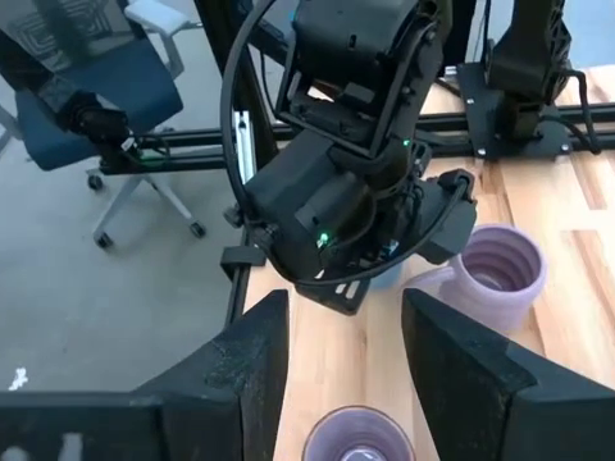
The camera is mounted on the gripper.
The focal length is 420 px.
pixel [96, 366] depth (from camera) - 1386mm.
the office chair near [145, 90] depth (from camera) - 1351mm.
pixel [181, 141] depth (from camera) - 680mm.
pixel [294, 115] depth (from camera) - 248mm.
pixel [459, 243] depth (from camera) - 319mm.
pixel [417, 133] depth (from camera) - 583mm.
